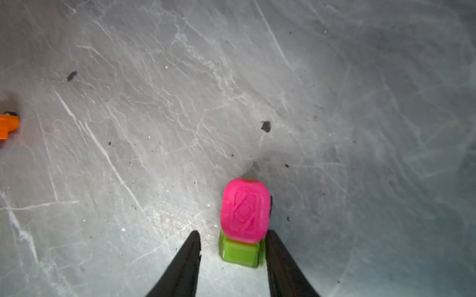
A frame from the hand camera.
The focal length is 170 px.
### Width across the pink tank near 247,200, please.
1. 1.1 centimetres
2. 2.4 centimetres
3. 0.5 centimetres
2

